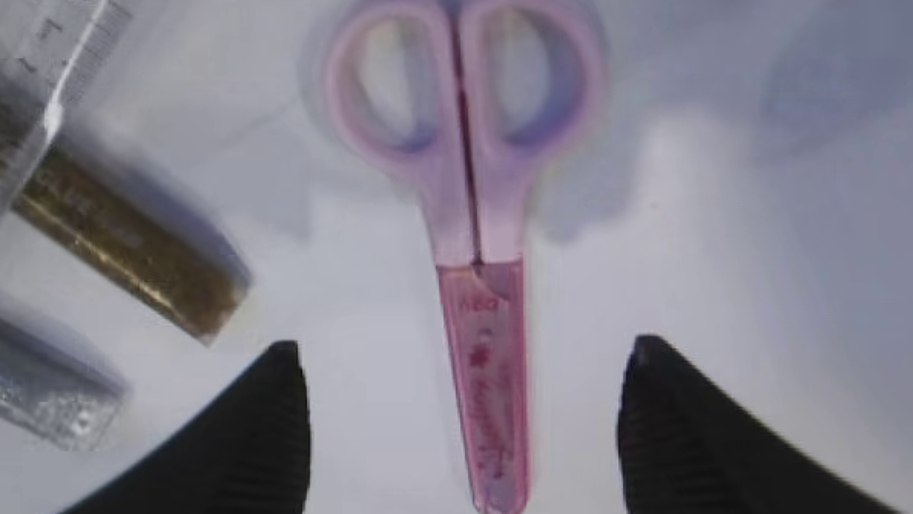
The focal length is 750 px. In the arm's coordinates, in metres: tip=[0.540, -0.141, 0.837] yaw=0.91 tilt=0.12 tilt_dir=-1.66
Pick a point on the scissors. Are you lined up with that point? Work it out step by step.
Scissors: at (473, 172)
Spot straight below the gripper: (475, 241)
Error right in the image ≈ -0.001 m
Error up in the image ≈ 0.013 m
Image right, in the arm's axes = (cos(yaw), sin(yaw)) = (cos(0.91), sin(0.91)) = (0.614, 0.790)
Image up, in the arm's axes = (-sin(yaw), cos(yaw)) = (-0.790, 0.614)
Move = error right × image right + error up × image up = -0.001 × (0.614, 0.790) + 0.013 × (-0.790, 0.614) = (-0.011, 0.007) m
Goal = tip + move = (0.540, -0.141) + (-0.011, 0.007) = (0.529, -0.134) m
Distance to move = √((-0.011)² + 0.007²) = 0.013 m
Lined up (within 0.02 m)? 0.013 < 0.02, so yes
